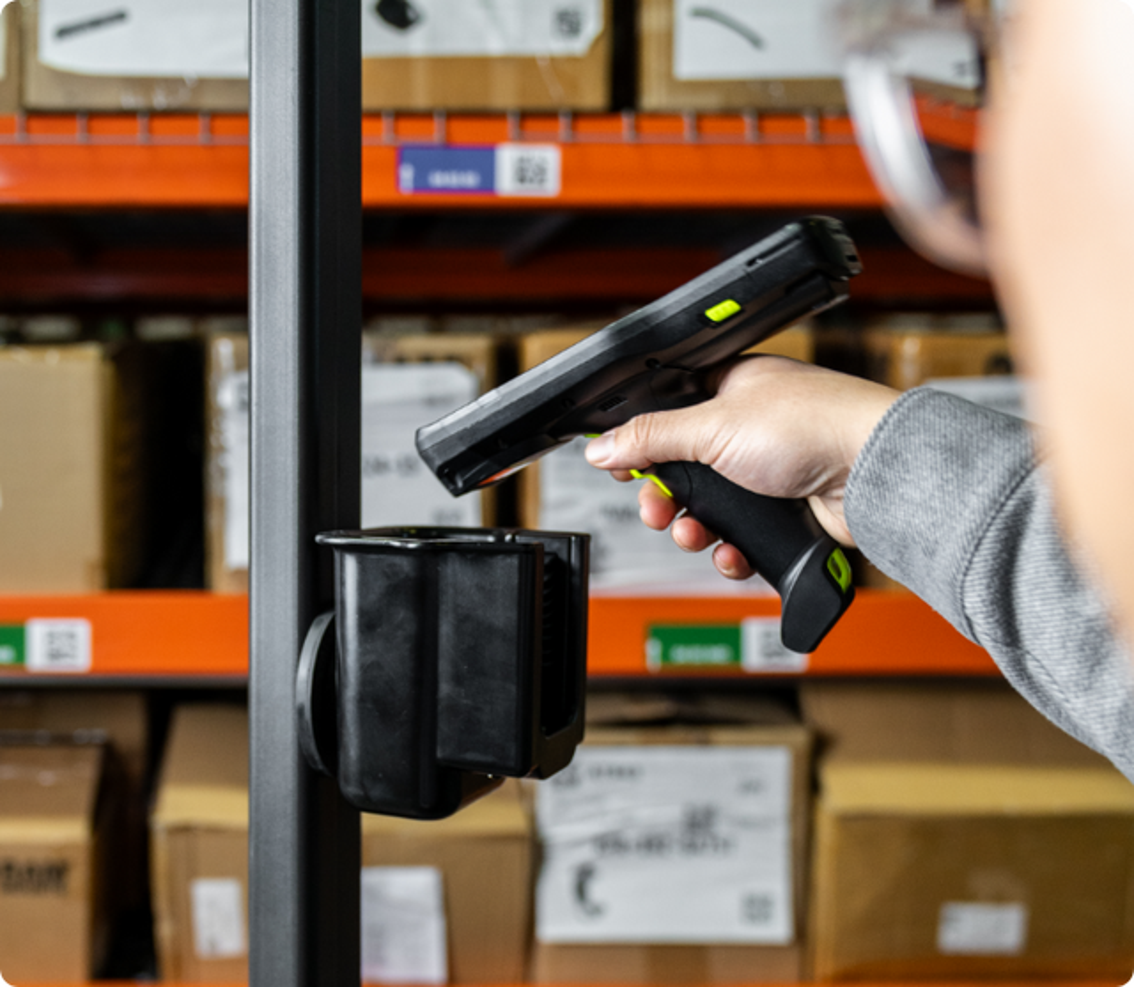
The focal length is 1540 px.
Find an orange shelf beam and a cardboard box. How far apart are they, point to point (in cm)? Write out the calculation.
Orange shelf beam: pixel (840, 654), depth ≈ 167.4 cm
Cardboard box: pixel (401, 872), depth ≈ 171.2 cm
Gap in the image plane ≈ 54.0 cm
Depth gap = 171.2 - 167.4 = 3.8 cm
Straight-line distance = sqrt(gap in the image plane^2 + depth gap^2) = sqrt(54.0^2 + 3.8^2) = 54.1 cm
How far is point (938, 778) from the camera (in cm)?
173.1
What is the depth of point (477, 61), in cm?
159.2
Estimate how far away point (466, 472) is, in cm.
119.7
